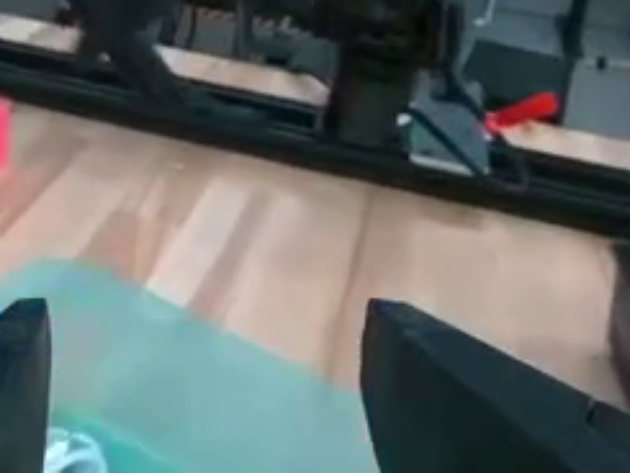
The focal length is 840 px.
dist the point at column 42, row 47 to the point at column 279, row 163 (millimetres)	220
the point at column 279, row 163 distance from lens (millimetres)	580
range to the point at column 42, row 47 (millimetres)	635
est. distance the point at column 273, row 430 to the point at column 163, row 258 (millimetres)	163
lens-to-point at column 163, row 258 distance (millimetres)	452
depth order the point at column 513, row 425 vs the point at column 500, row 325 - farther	point at column 500, row 325
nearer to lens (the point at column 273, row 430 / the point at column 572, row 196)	point at column 273, row 430
